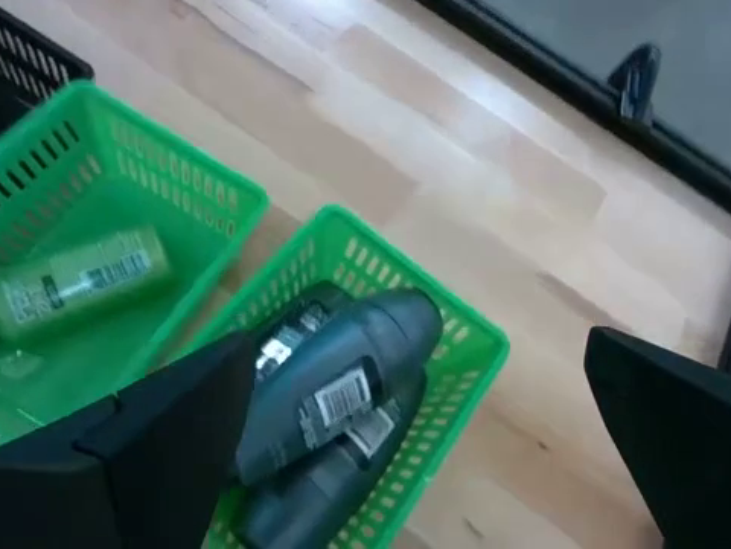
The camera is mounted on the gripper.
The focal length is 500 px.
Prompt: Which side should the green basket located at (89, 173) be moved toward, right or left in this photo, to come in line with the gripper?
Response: Right

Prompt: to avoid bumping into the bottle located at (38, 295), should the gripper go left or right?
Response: Right

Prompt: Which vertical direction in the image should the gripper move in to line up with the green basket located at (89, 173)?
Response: Up

